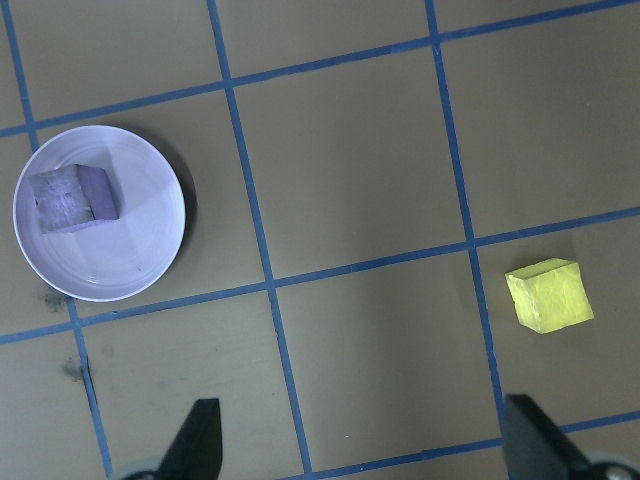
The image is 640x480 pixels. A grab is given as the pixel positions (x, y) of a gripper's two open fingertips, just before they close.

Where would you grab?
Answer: [[532, 256], [562, 329]]

